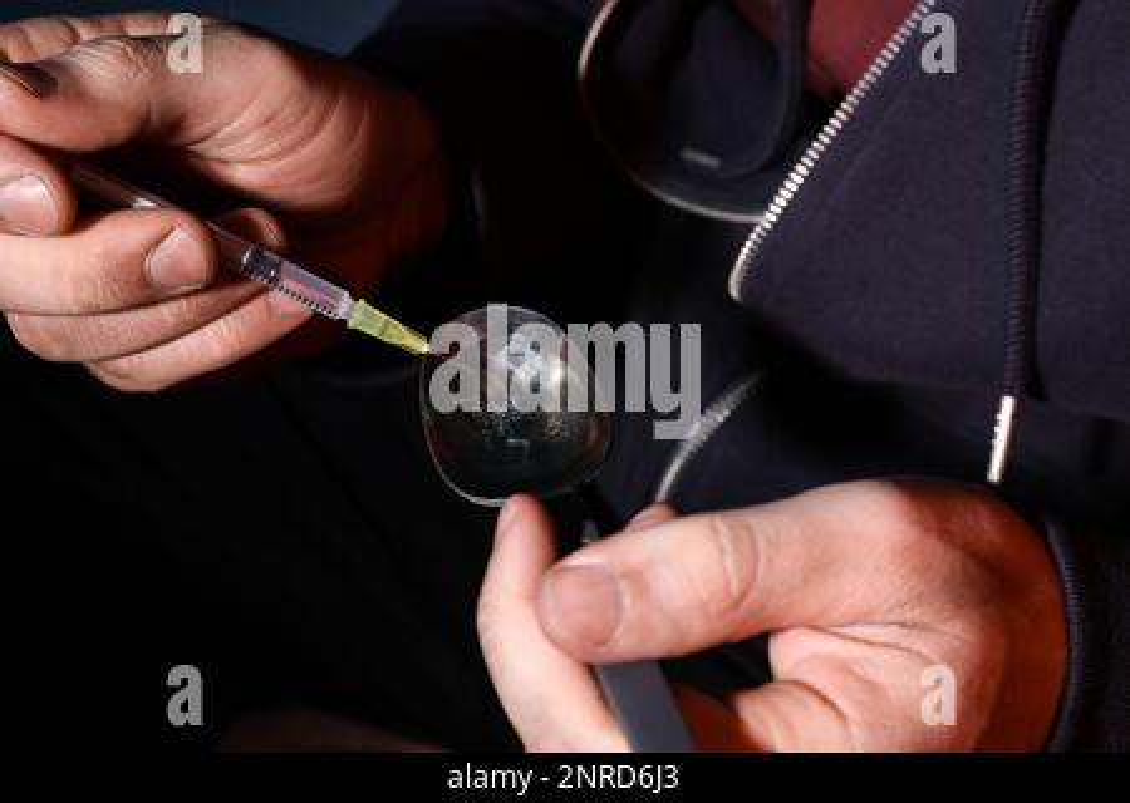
Checking: how far is the syringe seen at (262,264) from the spoon seen at (536,455)?
[A] 67 mm
[B] 42 mm

A

Which is closer to where the photo was taken from, the surface at (347,555) or the syringe seen at (262,264)?
[A] the syringe seen at (262,264)
[B] the surface at (347,555)

A

please estimate depth for the spoon seen at (536,455)
[A] 289 mm
[B] 574 mm
[C] 1142 mm
[D] 145 mm

A

Estimate the camera's range to the surface at (855,169).
[A] 63 mm
[B] 136 mm
[C] 29 mm
[D] 292 mm

D

